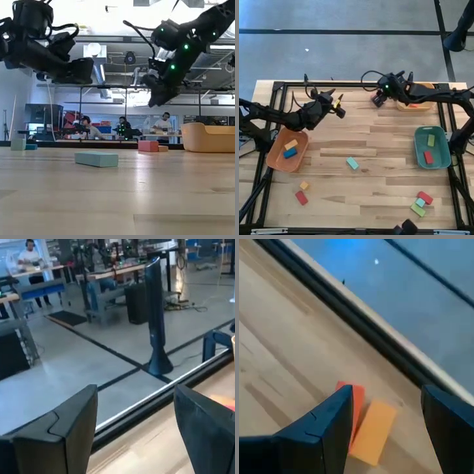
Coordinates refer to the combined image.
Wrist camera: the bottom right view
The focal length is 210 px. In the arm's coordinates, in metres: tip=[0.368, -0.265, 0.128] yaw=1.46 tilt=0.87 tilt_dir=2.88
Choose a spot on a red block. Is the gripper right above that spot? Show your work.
Red block: pixel (358, 397)
Where the gripper would land: (360, 431)
Offset right in the image ≈ -0.004 m
Offset up in the image ≈ 0.030 m
Image right, in the arm's axes = (cos(yaw), sin(yaw)) = (cos(1.46), sin(1.46)) = (0.111, 0.994)
Image up, in the arm's axes = (-sin(yaw), cos(yaw)) = (-0.994, 0.111)
Move = offset right × image right + offset up × image up = -0.004 × (0.111, 0.994) + 0.030 × (-0.994, 0.111) = (-0.030, -0.001) m
Goal = tip + move = (0.368, -0.265) + (-0.030, -0.001) = (0.338, -0.266) m
Length of the move = √((-0.030)² + (-0.001)²) = 0.030 m
Lined up (within 0.02 m)? 0.030 ≥ 0.02, so no
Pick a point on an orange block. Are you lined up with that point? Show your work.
Orange block: pixel (373, 428)
Where the gripper would land: (360, 431)
Offset right in the image ≈ 0.013 m
Offset up in the image ≈ 0.002 m
Image right, in the arm's axes = (cos(yaw), sin(yaw)) = (cos(1.46), sin(1.46)) = (0.111, 0.994)
Image up, in the arm's axes = (-sin(yaw), cos(yaw)) = (-0.994, 0.111)
Move = offset right × image right + offset up × image up = 0.013 × (0.111, 0.994) + 0.002 × (-0.994, 0.111) = (-0.001, 0.013) m
Goal = tip + move = (0.368, -0.265) + (-0.001, 0.013) = (0.367, -0.252) m
Length of the move = √((-0.001)² + 0.013²) = 0.013 m
Lined up (within 0.02 m)? 0.013 < 0.02, so yes
